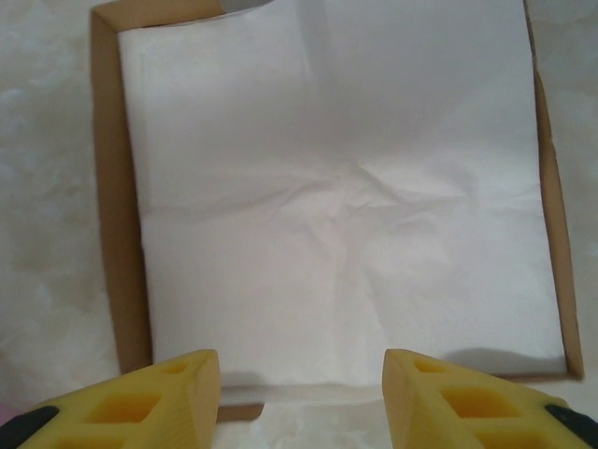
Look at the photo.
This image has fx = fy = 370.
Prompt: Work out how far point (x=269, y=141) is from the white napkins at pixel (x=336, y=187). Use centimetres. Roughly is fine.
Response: 4 cm

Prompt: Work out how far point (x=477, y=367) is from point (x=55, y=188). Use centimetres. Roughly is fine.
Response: 28 cm

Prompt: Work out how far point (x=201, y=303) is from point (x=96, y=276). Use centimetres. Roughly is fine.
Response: 10 cm

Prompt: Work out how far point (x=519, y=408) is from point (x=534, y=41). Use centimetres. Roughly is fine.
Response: 23 cm

